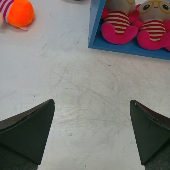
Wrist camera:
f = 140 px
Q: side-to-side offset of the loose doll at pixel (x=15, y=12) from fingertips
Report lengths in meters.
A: left: 0.217 m
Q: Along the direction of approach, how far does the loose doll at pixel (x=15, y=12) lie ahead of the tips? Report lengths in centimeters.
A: approx. 29.7 cm
